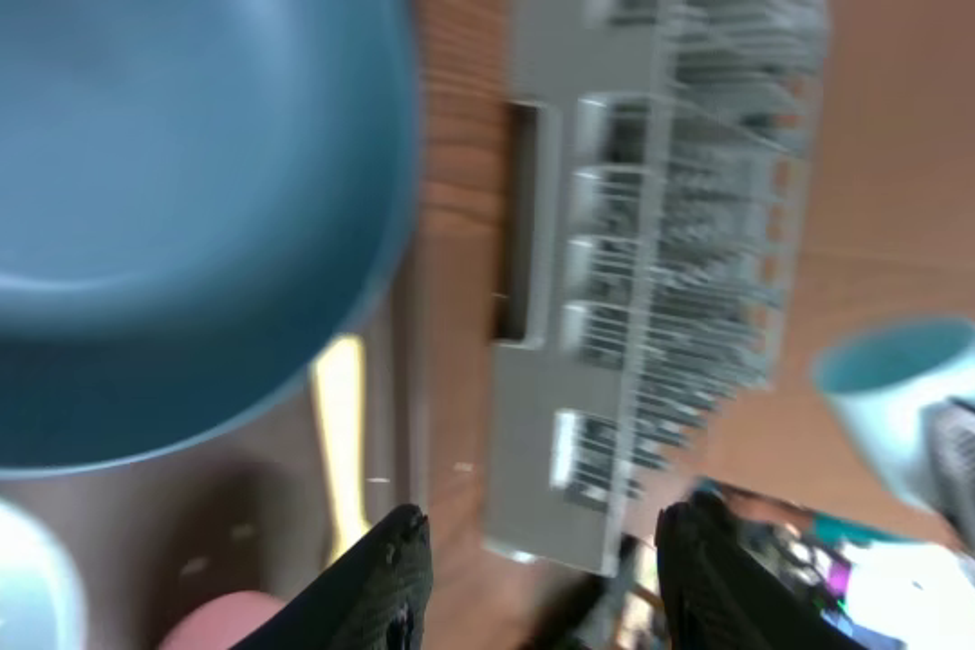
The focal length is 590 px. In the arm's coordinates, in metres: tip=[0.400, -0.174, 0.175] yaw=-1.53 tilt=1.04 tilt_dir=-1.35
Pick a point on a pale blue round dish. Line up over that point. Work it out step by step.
Pale blue round dish: pixel (192, 134)
Going straight down, the gripper lands at: (62, 348)
Error right in the image ≈ 0.056 m
Error up in the image ≈ 0.063 m
Image right, in the arm's axes = (cos(yaw), sin(yaw)) = (cos(-1.53), sin(-1.53)) = (0.041, -0.999)
Image up, in the arm's axes = (-sin(yaw), cos(yaw)) = (0.999, 0.041)
Move = error right × image right + error up × image up = 0.056 × (0.041, -0.999) + 0.063 × (0.999, 0.041) = (0.065, -0.053) m
Goal = tip + move = (0.400, -0.174) + (0.065, -0.053) = (0.465, -0.227) m
Distance to move = √(0.065² + (-0.053)²) = 0.084 m
Lined up before moving (within 0.02 m)? 0.084 ≥ 0.02, so no
